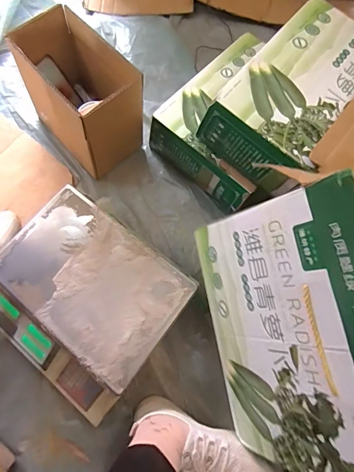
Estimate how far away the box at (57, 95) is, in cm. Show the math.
Edges: (24, 23), (138, 151)
Physical size ~ 39.1 cm
Size in pixels = sqrt((138 - 24)**2 + (151 - 23)**2) = 171 px
Focal length ~ 360 px
Depth = focal length * physical size / size in pixels = 360 * 39.1 / 171 = 82.3 cm
